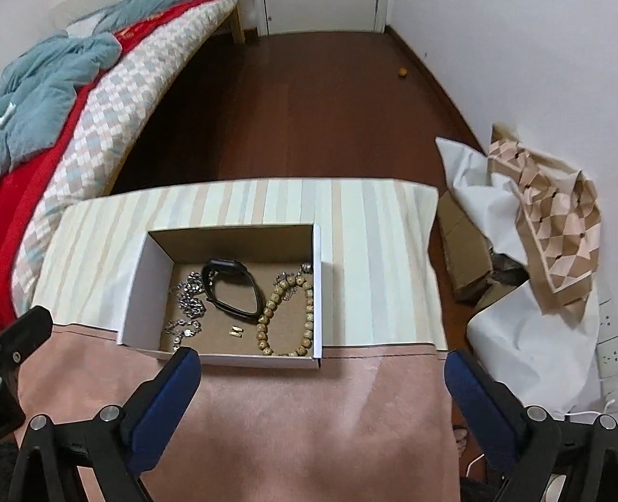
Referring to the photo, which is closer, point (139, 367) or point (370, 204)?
point (139, 367)

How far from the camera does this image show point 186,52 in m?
0.830

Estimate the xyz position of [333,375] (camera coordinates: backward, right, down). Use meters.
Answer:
(-0.268, 0.023, 0.120)

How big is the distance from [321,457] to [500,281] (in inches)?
22.13

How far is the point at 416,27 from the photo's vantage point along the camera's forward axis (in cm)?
127.7

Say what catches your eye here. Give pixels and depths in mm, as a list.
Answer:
- bed (98, 97): 538 mm

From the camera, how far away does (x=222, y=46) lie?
1727 millimetres

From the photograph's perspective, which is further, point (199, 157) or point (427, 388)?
point (199, 157)

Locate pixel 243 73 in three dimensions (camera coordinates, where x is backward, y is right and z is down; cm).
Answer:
(-143.7, -37.8, -101.0)

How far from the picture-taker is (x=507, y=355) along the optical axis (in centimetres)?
52.1

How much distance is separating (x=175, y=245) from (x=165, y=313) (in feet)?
0.258

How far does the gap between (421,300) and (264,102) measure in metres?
1.265

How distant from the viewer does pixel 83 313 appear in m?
0.300

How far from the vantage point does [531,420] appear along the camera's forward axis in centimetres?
5.5

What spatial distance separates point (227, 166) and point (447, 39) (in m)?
1.156

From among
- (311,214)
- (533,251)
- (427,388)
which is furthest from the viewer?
(533,251)

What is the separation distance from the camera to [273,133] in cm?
113.5

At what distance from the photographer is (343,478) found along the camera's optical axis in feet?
0.704
